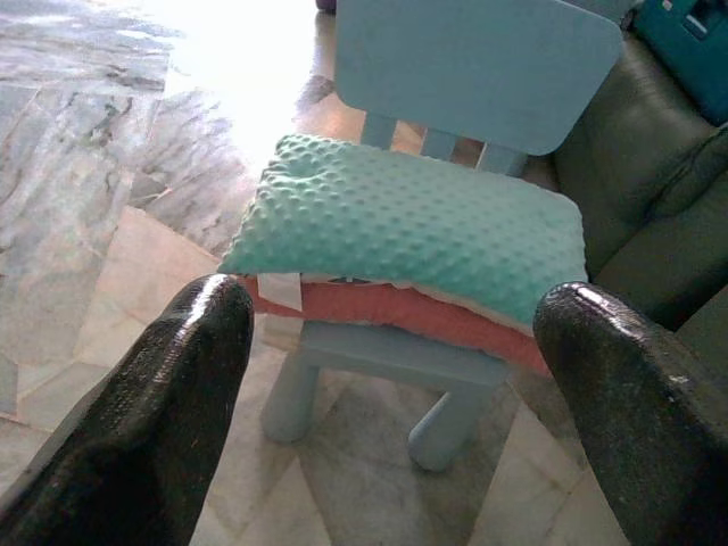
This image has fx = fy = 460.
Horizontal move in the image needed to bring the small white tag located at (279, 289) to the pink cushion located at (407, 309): right.
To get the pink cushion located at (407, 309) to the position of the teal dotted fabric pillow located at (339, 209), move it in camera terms 8.2 centimeters to the left, 11.8 centimeters up and 4.4 centimeters back.
